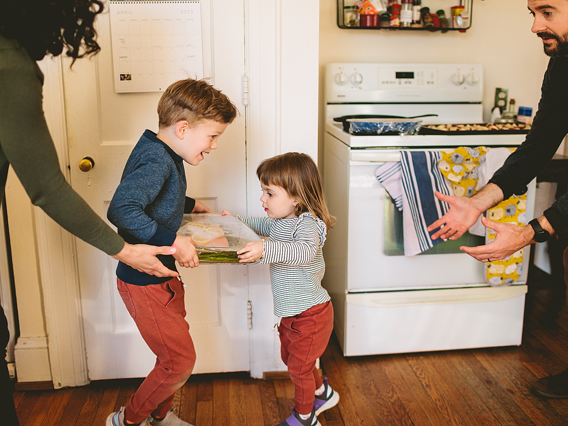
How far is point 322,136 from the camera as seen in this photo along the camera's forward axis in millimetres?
2713

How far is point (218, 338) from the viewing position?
79.5 inches

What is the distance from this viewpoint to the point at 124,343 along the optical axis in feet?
6.51

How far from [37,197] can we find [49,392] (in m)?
1.28

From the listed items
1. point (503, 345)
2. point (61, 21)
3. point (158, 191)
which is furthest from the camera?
point (503, 345)

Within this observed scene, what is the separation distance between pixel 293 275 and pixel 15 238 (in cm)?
100

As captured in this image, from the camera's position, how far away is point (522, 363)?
2.15 meters

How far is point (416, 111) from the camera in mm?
2659

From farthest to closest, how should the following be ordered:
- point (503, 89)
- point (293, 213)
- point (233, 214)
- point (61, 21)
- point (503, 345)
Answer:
point (503, 89), point (503, 345), point (233, 214), point (293, 213), point (61, 21)

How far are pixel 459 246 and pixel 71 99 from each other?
1559mm

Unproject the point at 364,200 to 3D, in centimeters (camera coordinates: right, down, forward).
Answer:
(32, -5, 205)

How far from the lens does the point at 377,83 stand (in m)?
2.62

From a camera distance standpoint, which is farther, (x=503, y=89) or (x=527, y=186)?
(x=503, y=89)

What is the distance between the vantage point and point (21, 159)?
907mm

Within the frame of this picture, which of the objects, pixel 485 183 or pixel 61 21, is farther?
pixel 485 183

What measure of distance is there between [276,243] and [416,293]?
0.94 m

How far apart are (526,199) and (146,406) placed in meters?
1.60

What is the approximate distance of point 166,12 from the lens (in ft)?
5.65

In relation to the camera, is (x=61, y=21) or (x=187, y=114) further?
(x=187, y=114)

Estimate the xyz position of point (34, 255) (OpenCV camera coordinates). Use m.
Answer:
(-0.88, 0.15, 1.88)

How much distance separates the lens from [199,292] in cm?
197

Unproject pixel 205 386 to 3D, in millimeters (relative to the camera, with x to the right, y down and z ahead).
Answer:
(-296, 657, 2008)

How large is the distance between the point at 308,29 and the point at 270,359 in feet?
3.99
